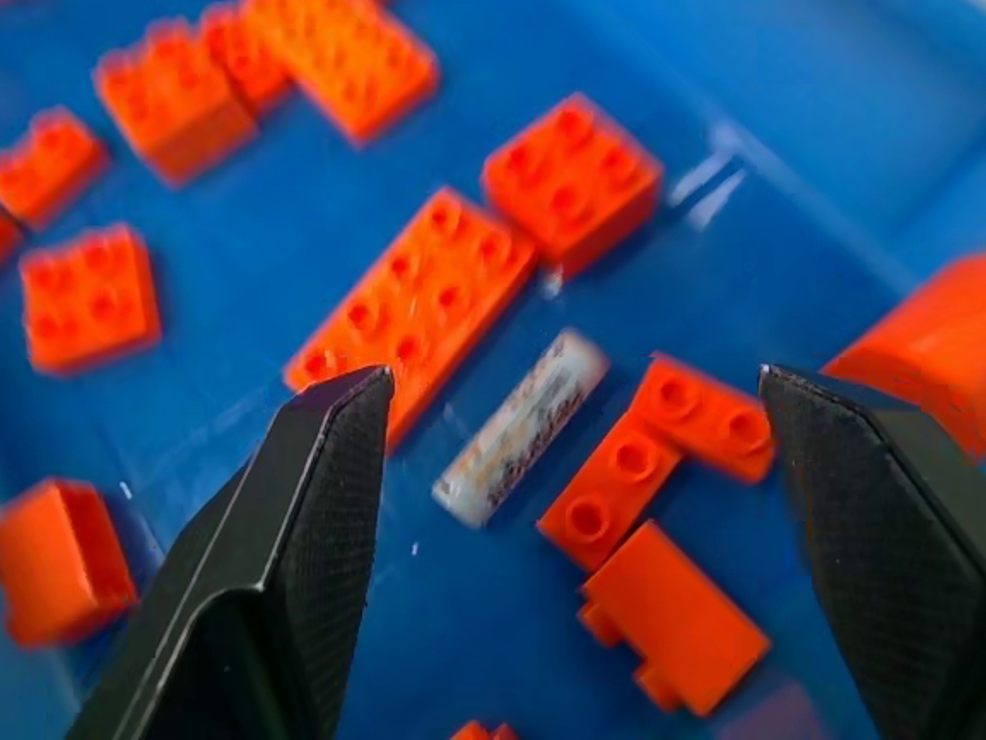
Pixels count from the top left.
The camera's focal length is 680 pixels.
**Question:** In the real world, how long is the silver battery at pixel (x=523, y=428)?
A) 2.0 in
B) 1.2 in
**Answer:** A

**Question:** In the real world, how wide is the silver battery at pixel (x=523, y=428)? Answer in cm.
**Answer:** 1.4 cm

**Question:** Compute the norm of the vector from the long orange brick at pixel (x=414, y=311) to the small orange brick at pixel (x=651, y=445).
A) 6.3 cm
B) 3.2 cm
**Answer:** A

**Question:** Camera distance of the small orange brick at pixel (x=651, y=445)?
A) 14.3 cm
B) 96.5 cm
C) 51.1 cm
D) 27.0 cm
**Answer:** A

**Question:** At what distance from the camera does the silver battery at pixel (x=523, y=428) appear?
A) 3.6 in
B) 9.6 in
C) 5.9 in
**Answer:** C

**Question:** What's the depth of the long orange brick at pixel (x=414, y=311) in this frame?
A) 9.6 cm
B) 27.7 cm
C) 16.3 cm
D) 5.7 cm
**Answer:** C

